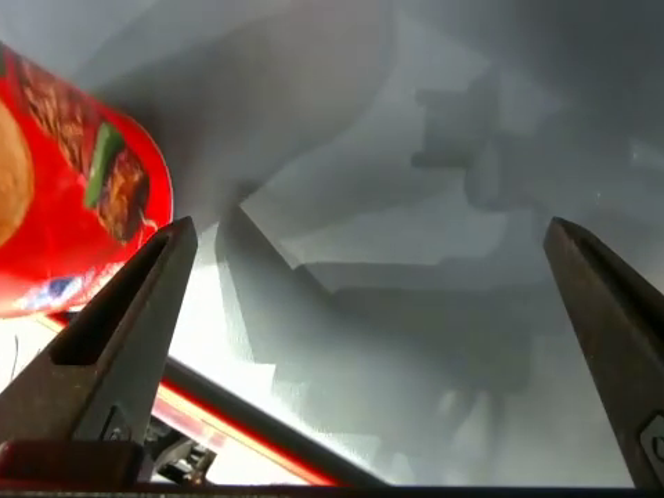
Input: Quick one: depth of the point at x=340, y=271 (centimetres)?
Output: 15.1 centimetres
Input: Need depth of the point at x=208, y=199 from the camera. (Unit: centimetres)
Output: 15.5 centimetres
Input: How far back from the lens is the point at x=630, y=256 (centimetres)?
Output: 14.9 centimetres
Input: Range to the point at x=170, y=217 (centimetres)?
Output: 15.6 centimetres
